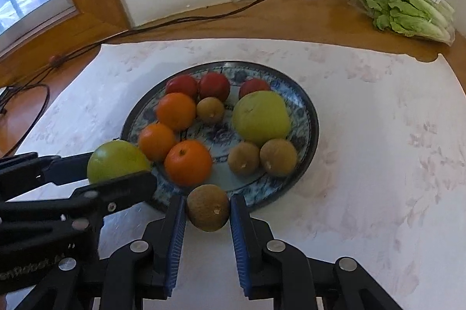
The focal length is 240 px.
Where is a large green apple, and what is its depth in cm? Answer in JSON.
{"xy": [115, 161], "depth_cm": 14.1}
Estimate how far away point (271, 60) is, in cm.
27.8
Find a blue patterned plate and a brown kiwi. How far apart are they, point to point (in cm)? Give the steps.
Blue patterned plate: at (305, 108), depth ~ 19.6 cm
Brown kiwi: at (208, 208), depth ~ 11.2 cm
Offset in the image plane ~ 10.5 cm
Depth offset = 19.6 - 11.2 = 8.4 cm
Straight-line distance = sqrt(offset in the image plane**2 + depth offset**2) = sqrt(10.5**2 + 8.4**2) = 13.4 cm
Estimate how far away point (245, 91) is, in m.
0.206
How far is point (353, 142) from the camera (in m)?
0.181
